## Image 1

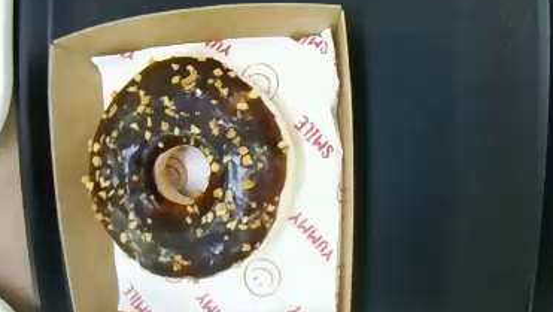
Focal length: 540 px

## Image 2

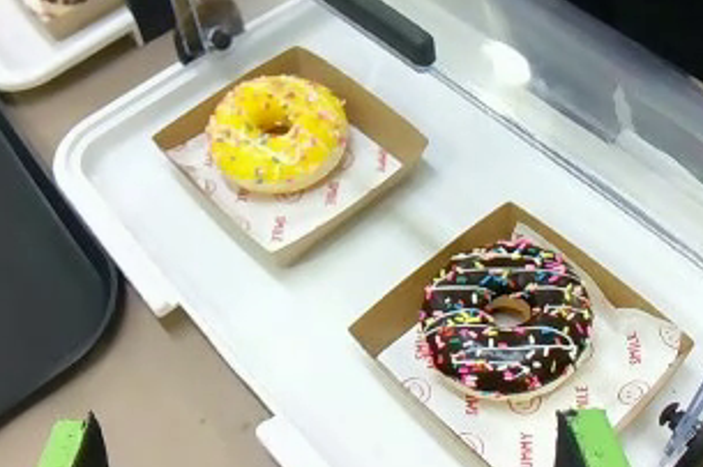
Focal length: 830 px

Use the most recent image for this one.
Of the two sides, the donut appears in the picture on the right.
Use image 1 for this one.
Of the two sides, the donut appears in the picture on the left.
